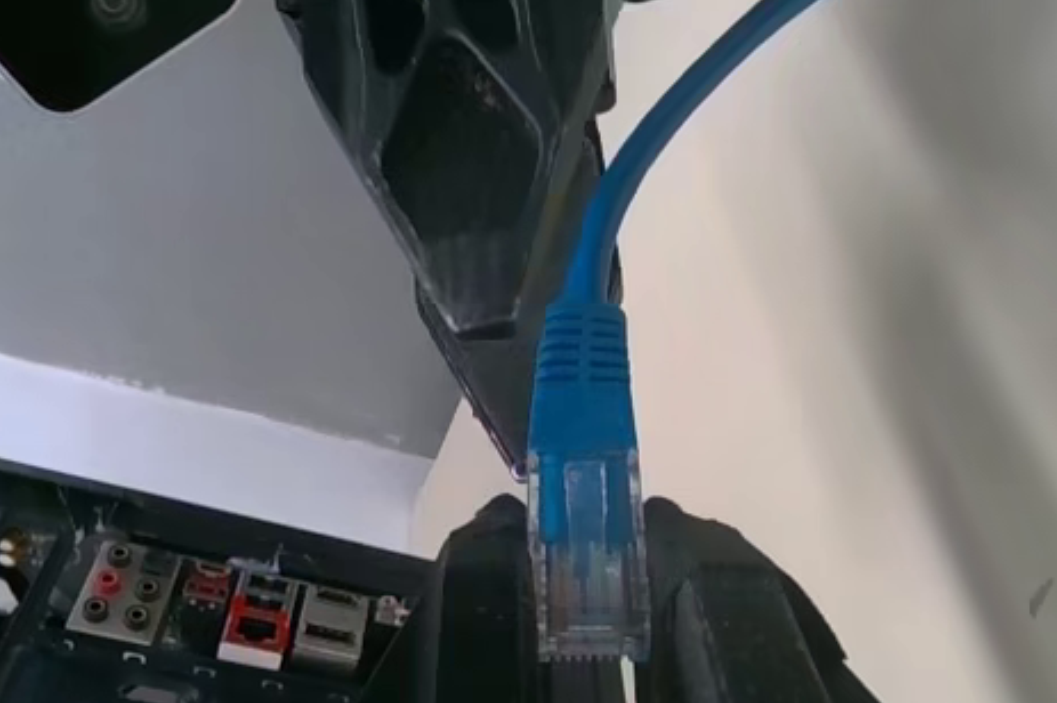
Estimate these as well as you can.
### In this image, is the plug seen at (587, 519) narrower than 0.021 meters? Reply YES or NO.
YES

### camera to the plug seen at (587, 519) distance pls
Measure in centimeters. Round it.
9 centimeters

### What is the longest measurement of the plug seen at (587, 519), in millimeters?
35 millimeters

